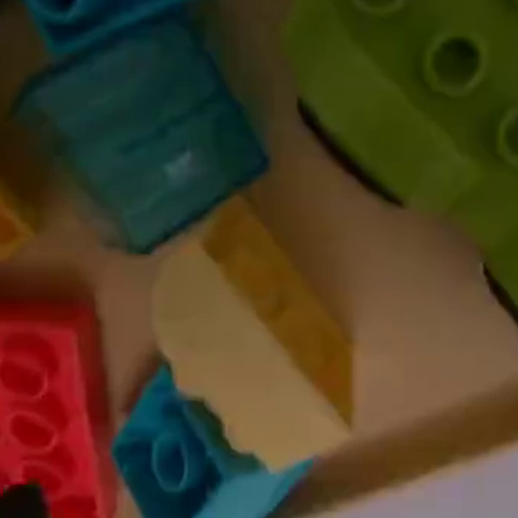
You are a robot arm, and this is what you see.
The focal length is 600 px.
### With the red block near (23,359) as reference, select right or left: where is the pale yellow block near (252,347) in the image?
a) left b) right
b)

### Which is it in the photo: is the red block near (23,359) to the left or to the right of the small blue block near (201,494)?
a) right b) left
b)

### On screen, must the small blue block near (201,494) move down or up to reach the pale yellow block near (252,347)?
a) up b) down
a)

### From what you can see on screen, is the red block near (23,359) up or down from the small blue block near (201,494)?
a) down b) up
b)

